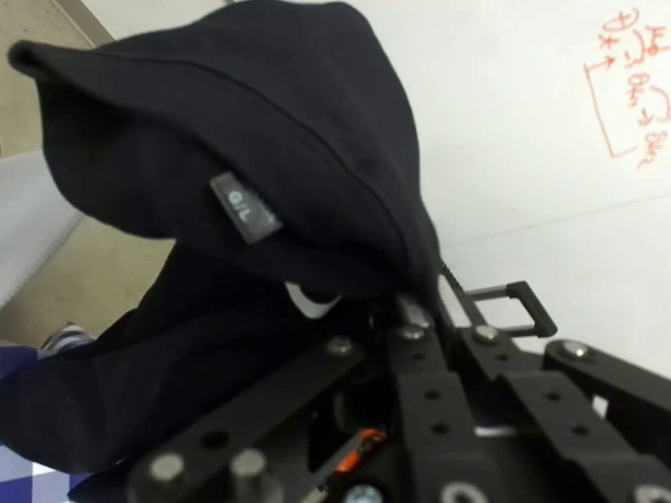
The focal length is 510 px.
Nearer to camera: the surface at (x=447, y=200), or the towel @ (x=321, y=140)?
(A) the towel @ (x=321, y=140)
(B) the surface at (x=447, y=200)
(A)

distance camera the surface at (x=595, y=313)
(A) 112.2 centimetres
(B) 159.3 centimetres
(A)

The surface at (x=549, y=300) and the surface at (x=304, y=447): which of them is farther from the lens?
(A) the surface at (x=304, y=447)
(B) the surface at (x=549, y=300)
(B)

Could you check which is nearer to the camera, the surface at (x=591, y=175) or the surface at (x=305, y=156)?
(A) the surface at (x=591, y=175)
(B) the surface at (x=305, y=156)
(B)

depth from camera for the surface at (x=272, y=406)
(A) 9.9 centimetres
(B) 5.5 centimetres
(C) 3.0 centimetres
(A)

